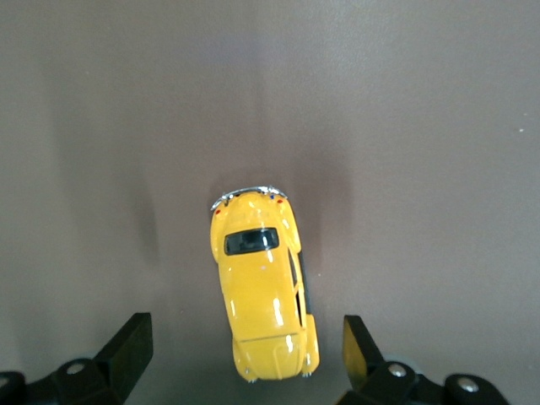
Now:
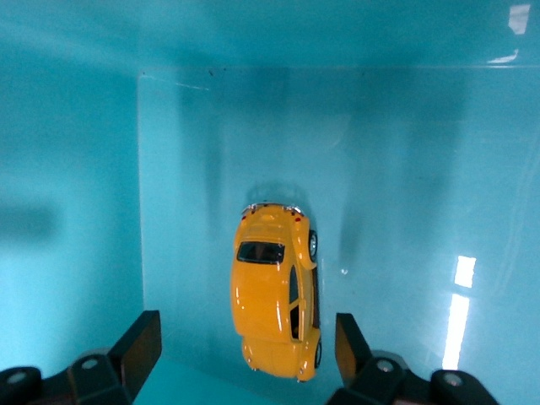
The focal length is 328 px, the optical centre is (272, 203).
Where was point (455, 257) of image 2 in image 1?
out of view
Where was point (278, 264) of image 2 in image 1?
moved
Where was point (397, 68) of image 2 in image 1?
out of view
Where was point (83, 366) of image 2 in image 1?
on the gripper
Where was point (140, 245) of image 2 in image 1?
out of view
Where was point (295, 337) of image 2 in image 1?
moved
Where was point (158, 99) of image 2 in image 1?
out of view
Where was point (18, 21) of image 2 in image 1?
out of view
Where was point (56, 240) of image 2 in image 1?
out of view
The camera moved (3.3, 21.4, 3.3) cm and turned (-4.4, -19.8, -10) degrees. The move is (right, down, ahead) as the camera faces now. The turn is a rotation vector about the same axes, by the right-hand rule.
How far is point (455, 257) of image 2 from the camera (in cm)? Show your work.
Match in image 1: out of view, so can't triangulate
Depth by eye ≈ 16.4 cm
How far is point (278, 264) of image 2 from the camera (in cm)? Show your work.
Match in image 1: it moved, so can't triangulate
Depth by eye ≈ 16.4 cm
